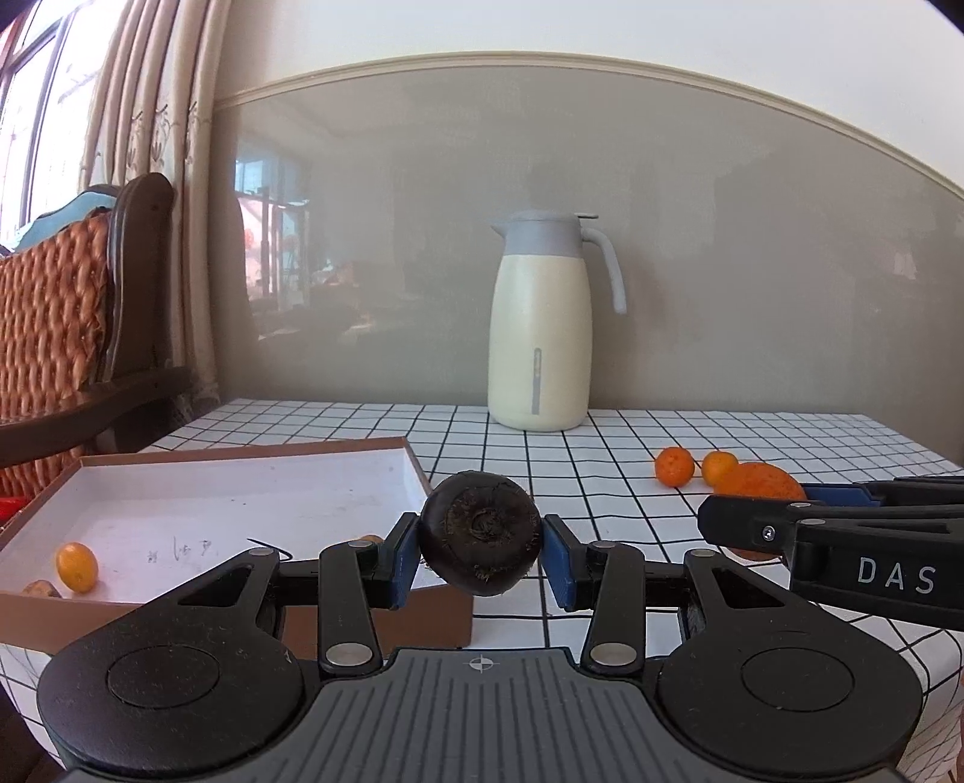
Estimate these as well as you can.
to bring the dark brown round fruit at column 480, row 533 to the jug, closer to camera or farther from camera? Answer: Farther
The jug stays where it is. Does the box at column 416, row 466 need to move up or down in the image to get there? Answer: Up
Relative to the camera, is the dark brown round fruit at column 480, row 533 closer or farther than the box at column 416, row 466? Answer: Closer
